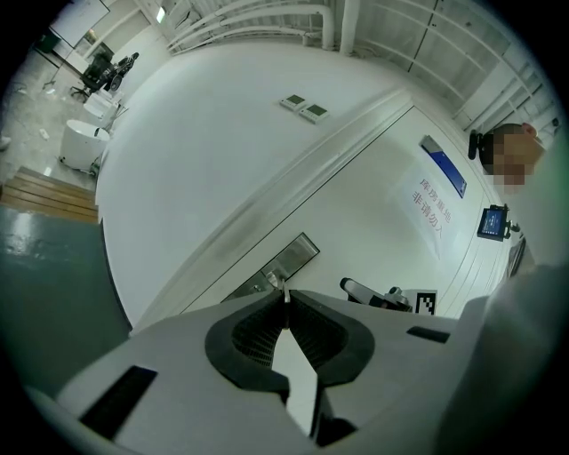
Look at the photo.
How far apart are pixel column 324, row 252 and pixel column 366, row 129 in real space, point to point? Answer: Estimated: 446 millimetres.
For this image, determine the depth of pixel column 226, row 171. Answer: Roughly 421 millimetres.
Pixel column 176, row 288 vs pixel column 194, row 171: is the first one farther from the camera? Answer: no
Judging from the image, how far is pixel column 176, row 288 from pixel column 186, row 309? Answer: Estimated: 90 millimetres.
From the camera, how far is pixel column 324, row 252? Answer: Looks like 348 millimetres.
